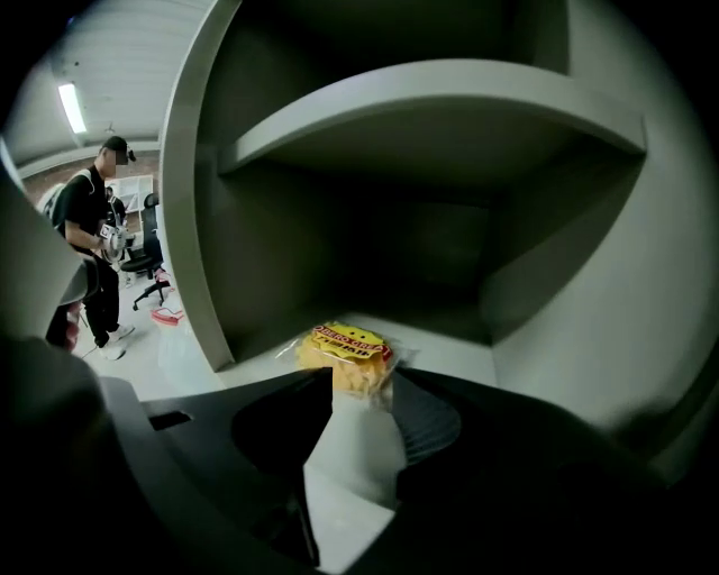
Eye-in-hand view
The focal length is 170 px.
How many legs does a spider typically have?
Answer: A spider typically has eight legs.
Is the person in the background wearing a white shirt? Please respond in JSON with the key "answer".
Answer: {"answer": "no"}
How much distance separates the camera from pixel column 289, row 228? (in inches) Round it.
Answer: Roughly 9 inches.
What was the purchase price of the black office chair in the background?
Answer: Cannot be determined from the photo.
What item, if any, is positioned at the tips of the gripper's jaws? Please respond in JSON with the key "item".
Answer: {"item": "clear plastic packet with a yellow and red label"}
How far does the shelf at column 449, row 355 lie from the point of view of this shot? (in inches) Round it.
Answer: Roughly 7 inches.
